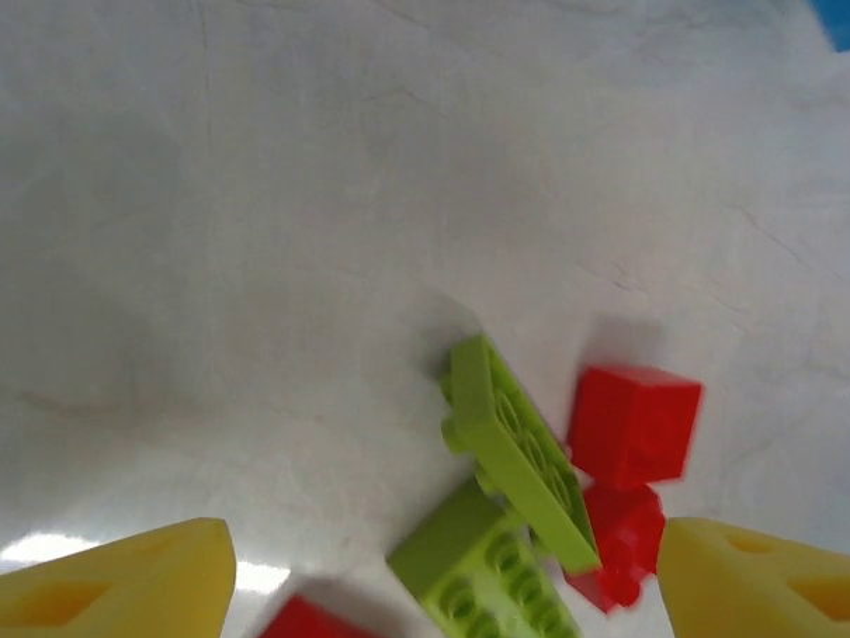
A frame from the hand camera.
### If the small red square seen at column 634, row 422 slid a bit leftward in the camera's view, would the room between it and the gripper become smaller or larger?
Smaller

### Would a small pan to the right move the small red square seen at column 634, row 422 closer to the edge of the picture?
No

